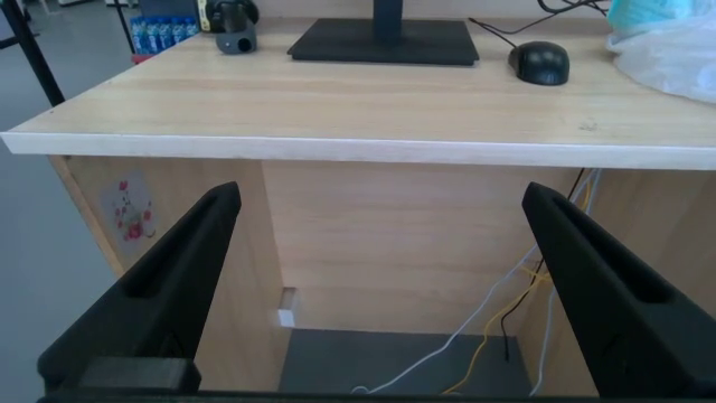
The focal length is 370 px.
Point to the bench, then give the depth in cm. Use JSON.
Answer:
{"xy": [335, 118], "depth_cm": 31.3}

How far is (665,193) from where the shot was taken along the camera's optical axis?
1.972 feet

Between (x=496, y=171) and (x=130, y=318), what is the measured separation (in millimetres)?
828

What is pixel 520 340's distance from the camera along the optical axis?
3.667 feet

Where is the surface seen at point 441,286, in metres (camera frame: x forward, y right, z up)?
(1.055, 0.252, -0.227)

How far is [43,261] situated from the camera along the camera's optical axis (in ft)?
4.467

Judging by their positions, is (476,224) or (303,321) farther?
(303,321)

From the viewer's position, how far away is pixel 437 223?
91.0 cm

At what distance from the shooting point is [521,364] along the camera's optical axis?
43.17 inches

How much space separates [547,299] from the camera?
0.965 meters

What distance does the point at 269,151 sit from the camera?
0.296 meters

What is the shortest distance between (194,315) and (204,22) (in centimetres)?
61.2

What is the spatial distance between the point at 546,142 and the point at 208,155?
0.898 ft

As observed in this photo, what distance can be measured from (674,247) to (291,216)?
0.770 meters

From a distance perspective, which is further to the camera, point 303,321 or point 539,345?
point 303,321

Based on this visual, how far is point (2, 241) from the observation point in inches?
55.69

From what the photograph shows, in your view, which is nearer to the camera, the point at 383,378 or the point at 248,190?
the point at 248,190

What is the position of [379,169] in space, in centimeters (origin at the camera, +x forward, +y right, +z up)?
(82.1, 5.6, 8.8)
